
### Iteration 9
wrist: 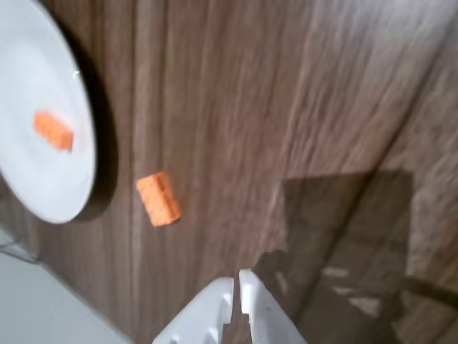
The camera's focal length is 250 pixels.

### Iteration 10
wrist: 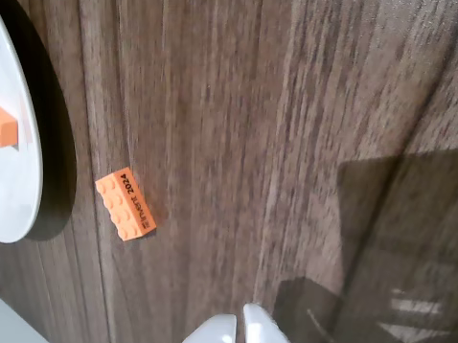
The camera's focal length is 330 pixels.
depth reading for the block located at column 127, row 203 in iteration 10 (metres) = 0.163
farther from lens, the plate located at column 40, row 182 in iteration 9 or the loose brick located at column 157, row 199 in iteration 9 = plate
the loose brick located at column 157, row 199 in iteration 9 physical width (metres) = 0.022
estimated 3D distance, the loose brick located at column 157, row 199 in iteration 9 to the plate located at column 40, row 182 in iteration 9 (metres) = 0.165
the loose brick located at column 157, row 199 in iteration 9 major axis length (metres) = 0.035
